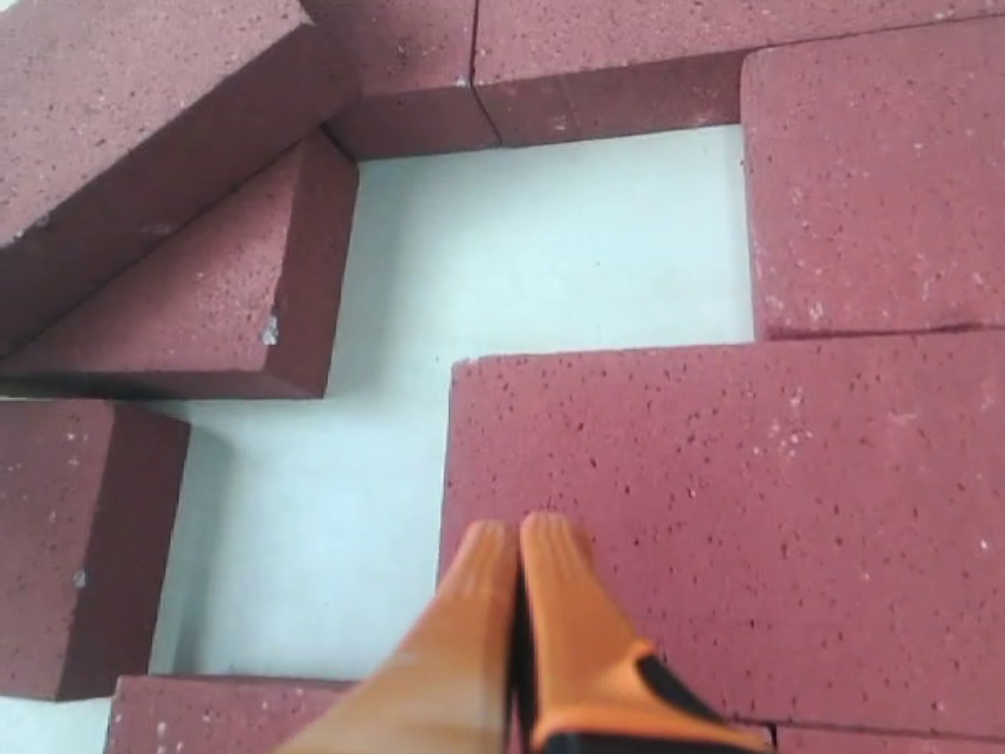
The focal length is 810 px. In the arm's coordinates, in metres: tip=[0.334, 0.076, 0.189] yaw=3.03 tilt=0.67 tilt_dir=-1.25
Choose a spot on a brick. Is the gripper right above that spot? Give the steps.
Brick: pixel (906, 199)
Where the gripper would land: (669, 575)
Offset right in the image: about 0.083 m
Offset up in the image: about 0.127 m
Image right, in the arm's axes = (cos(yaw), sin(yaw)) = (cos(3.03), sin(3.03)) = (-0.994, 0.111)
Image up, in the arm's axes = (-sin(yaw), cos(yaw)) = (-0.111, -0.994)
Move = offset right * image right + offset up * image up = 0.083 * (-0.994, 0.111) + 0.127 * (-0.111, -0.994) = (-0.097, -0.117) m
Goal = tip + move = (0.334, 0.076) + (-0.097, -0.117) = (0.237, -0.041) m
Distance to move = sqrt((-0.097)^2 + (-0.117)^2) = 0.152 m
Lined up (within 0.02 m)? 0.152 >= 0.02, so no
